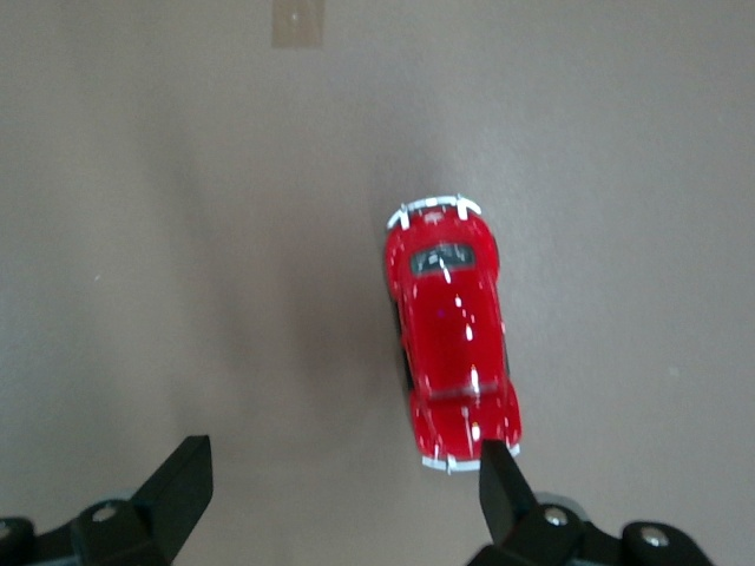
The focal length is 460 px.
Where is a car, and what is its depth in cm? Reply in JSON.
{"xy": [441, 248], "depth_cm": 17.5}
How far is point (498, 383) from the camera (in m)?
0.17
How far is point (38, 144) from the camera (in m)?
0.21
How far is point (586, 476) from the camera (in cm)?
20.8
